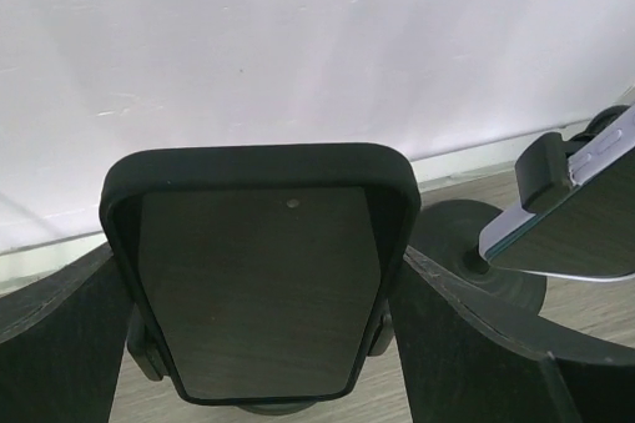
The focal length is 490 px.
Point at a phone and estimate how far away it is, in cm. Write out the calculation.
Location: (258, 252)
Opposite edges: (124, 279), (395, 271)
Size in the image = √((395 - 124)² + (279 - 271)²) = 271 px
True size ≈ 7.3 cm
Distance = focal length · true size / size in the image = 490 · 7.3 / 271 = 13.2 cm
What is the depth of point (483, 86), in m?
0.361
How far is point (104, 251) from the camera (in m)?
0.129
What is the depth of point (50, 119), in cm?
28.7
